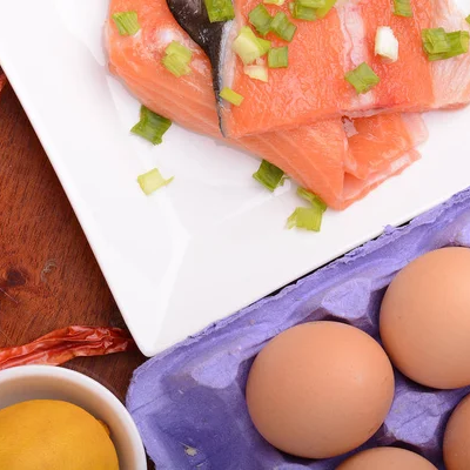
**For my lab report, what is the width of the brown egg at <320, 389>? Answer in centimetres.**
4 cm

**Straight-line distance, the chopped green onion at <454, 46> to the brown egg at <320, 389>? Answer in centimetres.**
15 cm

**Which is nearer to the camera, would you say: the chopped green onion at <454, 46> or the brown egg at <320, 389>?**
The brown egg

